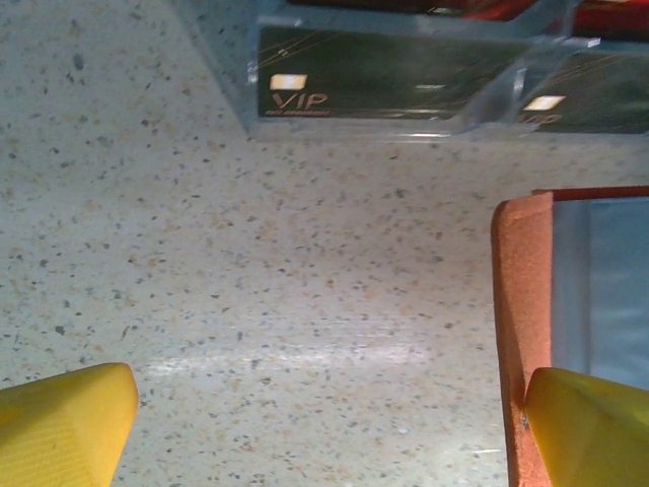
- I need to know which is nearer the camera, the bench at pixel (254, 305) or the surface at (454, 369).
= bench at pixel (254, 305)
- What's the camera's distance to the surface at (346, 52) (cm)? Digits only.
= 11.9
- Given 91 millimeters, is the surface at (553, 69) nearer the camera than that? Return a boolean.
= False
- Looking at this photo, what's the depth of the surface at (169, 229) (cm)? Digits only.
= 16.2
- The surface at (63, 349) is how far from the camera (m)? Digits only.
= 0.163
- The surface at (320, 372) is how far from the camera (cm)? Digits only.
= 19.2
